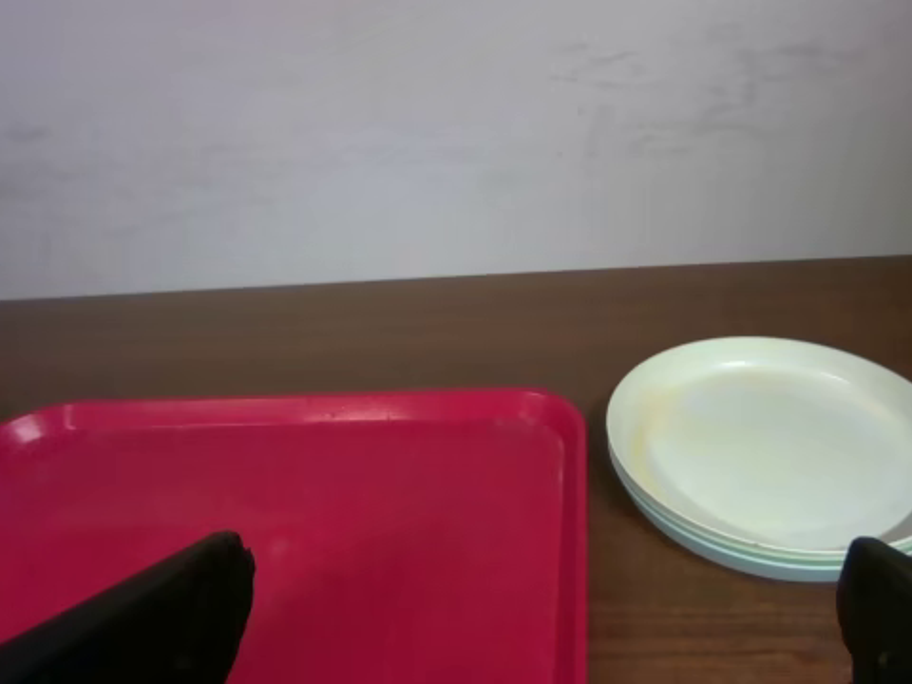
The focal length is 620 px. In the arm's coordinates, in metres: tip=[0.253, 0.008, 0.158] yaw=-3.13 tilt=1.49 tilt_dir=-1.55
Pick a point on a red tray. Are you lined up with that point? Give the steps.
Red tray: pixel (401, 496)
Where the gripper would land, going straight down: below the picture
Gap right in the picture ≈ -0.096 m
Gap up in the picture ≈ 0.200 m
Picture right, in the arm's axes = (cos(yaw), sin(yaw)) = (cos(-3.13), sin(-3.13)) = (-1.000, -0.012)
Picture up, in the arm's axes = (-sin(yaw), cos(yaw)) = (0.012, -1.000)
Move = gap right × picture right + gap up × picture up = -0.096 × (-1.000, -0.012) + 0.200 × (0.012, -1.000) = (0.098, -0.199) m
New position = tip + move = (0.253, 0.008) + (0.098, -0.199) = (0.351, -0.191) m
Length of the move = √(0.098² + (-0.199)²) = 0.222 m
Lined up (within 0.02 m)? 0.222 ≥ 0.02, so no
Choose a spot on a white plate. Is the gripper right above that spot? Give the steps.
White plate: pixel (781, 443)
Where the gripper would land, going straight down: below the picture
Gap right in the picture ≈ 0.127 m
Gap up in the picture ≈ 0.222 m
Picture right, in the arm's axes = (cos(yaw), sin(yaw)) = (cos(-3.13), sin(-3.13)) = (-1.000, -0.012)
Picture up, in the arm's axes = (-sin(yaw), cos(yaw)) = (0.012, -1.000)
Move = gap right × picture right + gap up × picture up = 0.127 × (-1.000, -0.012) + 0.222 × (0.012, -1.000) = (-0.124, -0.224) m
New position = tip + move = (0.253, 0.008) + (-0.124, -0.224) = (0.129, -0.216) m
Length of the move = √((-0.124)² + (-0.224)²) = 0.256 m
Lined up (within 0.02 m)? 0.256 ≥ 0.02, so no
